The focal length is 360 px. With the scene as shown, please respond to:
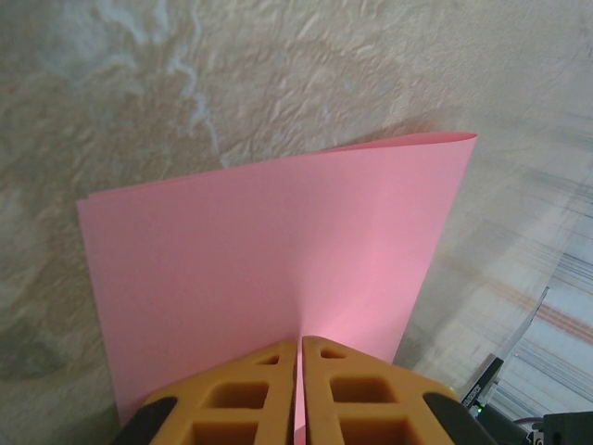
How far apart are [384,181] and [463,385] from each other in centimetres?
39.2

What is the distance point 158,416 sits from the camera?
5.8 centimetres

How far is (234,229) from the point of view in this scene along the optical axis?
0.062 m

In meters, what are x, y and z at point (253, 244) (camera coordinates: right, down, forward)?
(-0.007, 0.004, 0.066)

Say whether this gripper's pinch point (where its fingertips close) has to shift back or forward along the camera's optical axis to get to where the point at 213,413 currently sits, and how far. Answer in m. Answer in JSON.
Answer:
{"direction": "back", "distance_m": 0.035}

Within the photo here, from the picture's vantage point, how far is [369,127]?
77 millimetres

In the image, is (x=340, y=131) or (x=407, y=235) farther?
(x=407, y=235)

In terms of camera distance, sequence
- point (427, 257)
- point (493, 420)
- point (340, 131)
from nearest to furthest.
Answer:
1. point (340, 131)
2. point (427, 257)
3. point (493, 420)

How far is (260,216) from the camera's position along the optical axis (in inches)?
2.53

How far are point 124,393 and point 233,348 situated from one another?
0.072ft

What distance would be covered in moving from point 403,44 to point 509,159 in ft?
0.356

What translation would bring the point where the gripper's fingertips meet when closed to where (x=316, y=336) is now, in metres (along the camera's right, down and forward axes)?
(0.006, -0.003, 0.003)

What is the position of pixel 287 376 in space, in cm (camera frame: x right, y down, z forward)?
(-0.1, 3.1, 7.0)

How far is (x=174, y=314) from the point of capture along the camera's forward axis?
61 millimetres

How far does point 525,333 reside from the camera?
0.677 meters

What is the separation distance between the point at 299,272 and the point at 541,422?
17.5 cm

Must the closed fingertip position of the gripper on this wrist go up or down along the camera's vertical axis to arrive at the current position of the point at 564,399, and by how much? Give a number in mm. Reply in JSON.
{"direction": "down", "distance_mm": 296}

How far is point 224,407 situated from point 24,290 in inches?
1.77

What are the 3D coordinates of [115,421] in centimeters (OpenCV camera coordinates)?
(-3.1, 3.5, 6.2)

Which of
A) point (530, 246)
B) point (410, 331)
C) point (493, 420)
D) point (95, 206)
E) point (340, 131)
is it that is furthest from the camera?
point (493, 420)

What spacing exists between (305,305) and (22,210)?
0.061 meters

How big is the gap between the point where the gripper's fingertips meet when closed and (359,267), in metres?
0.028

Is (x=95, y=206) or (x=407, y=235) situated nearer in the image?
(x=95, y=206)

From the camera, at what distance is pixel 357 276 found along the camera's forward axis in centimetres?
9.8

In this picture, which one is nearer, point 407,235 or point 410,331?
point 407,235

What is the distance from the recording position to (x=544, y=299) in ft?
2.086

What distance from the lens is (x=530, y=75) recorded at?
130 mm
